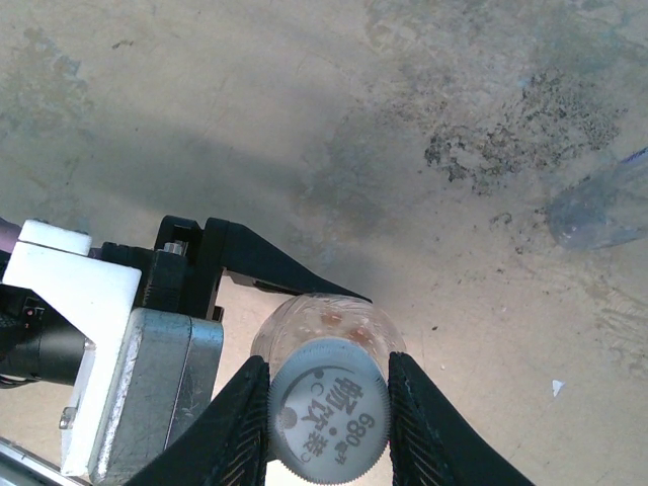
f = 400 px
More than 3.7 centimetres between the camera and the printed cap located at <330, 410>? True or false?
True
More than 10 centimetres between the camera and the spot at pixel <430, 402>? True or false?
False
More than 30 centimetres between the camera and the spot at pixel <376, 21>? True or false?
True
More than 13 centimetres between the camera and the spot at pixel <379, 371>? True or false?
False
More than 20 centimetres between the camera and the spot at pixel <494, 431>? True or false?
True
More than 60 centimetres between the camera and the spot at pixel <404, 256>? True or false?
False
